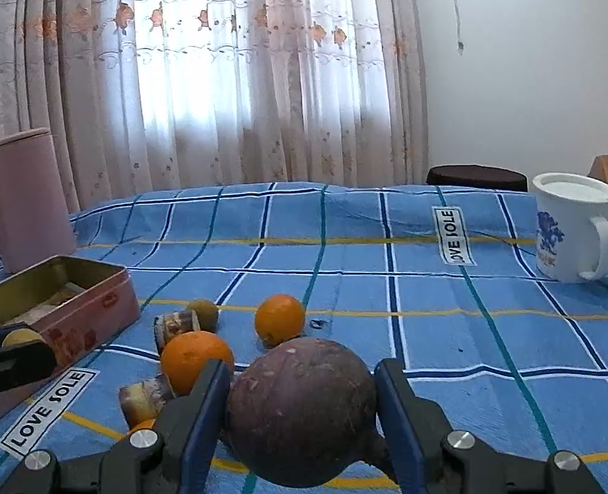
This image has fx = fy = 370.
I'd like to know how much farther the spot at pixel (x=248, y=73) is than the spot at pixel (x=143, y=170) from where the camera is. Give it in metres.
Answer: About 0.28 meters further away.
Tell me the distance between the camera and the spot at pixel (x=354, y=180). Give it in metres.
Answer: The camera is 2.02 meters from the spot at pixel (x=354, y=180).
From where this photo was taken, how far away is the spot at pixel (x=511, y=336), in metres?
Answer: Roughly 0.24 meters.
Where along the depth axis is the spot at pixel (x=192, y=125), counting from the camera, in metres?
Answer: The camera is 1.32 meters from the spot at pixel (x=192, y=125).
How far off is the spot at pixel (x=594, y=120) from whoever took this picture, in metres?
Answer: It's roughly 1.67 meters from the lens.
